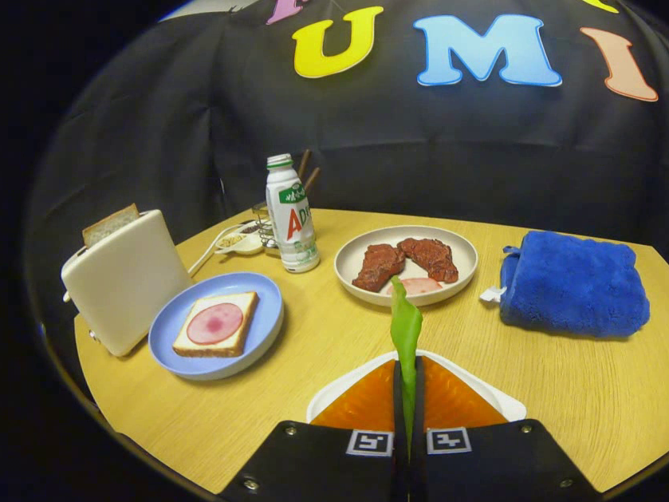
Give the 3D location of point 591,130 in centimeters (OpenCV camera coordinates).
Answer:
(51.6, -31.8, 27.2)

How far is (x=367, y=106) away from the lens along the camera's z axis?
0.55 metres

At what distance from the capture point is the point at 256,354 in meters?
0.23

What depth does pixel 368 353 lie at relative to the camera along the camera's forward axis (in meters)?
0.24

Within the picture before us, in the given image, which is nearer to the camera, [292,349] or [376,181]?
[292,349]

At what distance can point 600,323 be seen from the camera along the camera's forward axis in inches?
5.52

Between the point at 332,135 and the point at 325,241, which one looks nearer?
the point at 325,241

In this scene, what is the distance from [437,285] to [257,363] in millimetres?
241

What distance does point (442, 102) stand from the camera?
45.4 cm

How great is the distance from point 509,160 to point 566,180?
0.479 ft

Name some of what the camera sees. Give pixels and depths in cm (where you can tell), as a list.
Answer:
- folded blue towel (571, 283): 17.5 cm
- round pink ham slice (214, 322): 28.6 cm
- white bottle (291, 215): 38.1 cm
- blue plate (261, 335)
- cream toaster (125, 278)
- beige plate (352, 267): 38.8 cm

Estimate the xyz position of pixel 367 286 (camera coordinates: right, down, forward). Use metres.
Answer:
(0.041, 0.053, 0.326)

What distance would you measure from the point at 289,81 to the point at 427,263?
2.423ft

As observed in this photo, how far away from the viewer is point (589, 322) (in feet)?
0.49

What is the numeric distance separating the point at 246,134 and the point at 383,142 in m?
0.51

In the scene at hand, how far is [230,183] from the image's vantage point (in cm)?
93.2

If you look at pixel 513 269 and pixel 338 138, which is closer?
pixel 513 269

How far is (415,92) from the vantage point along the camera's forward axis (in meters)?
0.48
